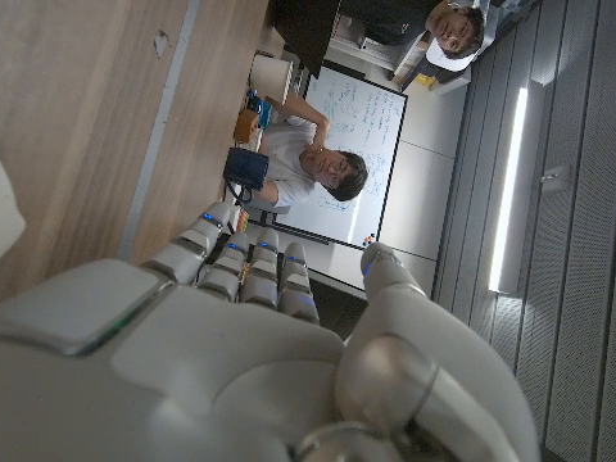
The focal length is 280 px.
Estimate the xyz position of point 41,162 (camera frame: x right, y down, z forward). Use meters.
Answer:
(-0.124, -0.029, 0.137)

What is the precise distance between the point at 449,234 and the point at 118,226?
246.9 centimetres

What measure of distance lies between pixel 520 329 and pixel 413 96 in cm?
187.8

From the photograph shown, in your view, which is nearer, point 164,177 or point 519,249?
point 164,177

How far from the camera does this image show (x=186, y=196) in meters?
0.342

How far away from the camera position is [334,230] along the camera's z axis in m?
2.026

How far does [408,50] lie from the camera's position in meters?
2.073

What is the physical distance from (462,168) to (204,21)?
8.332ft

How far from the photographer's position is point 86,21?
0.472 feet

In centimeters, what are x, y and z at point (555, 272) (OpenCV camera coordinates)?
(126.1, 19.8, 141.7)

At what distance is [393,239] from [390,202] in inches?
11.39

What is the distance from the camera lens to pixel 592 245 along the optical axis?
1290 mm

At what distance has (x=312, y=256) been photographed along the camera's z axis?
2.067 meters

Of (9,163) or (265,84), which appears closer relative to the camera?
(9,163)

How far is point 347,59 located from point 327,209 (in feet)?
4.129

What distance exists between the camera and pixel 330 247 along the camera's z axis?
207.4cm

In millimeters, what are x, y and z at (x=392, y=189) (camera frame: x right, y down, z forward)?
(711, -322, 2383)

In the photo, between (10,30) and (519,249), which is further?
(519,249)

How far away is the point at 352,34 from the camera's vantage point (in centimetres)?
219.6

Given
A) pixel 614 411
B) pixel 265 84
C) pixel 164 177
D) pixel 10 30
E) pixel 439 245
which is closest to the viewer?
pixel 10 30

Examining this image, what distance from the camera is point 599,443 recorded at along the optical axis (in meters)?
1.072

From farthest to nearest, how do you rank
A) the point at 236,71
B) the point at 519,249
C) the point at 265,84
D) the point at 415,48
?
the point at 415,48 > the point at 519,249 > the point at 265,84 > the point at 236,71

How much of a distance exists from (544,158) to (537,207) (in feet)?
0.913
